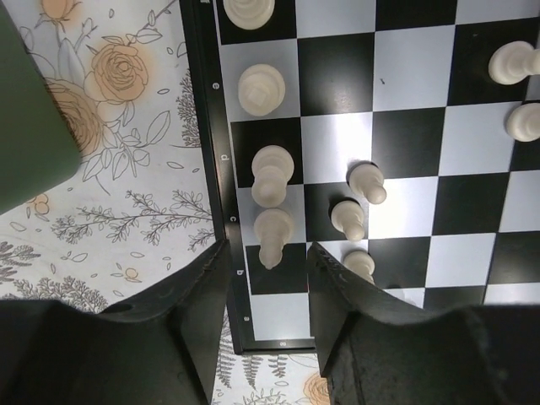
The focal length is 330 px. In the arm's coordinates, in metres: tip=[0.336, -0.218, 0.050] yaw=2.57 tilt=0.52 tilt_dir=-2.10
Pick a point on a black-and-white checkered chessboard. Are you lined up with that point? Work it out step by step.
Black-and-white checkered chessboard: pixel (391, 89)
Spot straight below the gripper: (267, 248)
Gap right in the picture ≈ 0.052 m
Gap up in the picture ≈ 0.069 m
Picture right, in the arm's axes = (cos(yaw), sin(yaw)) = (cos(2.57), sin(2.57)) = (-0.841, 0.541)
Picture up, in the arm's axes = (-sin(yaw), cos(yaw)) = (-0.541, -0.841)
Move = gap right × picture right + gap up × picture up = 0.052 × (-0.841, 0.541) + 0.069 × (-0.541, -0.841) = (-0.081, -0.030) m
New position = tip + move = (0.336, -0.218) + (-0.081, -0.030) = (0.255, -0.248) m
Distance to move = √((-0.081)² + (-0.030)²) = 0.086 m
Lined up (within 0.02 m)? 0.086 ≥ 0.02, so no
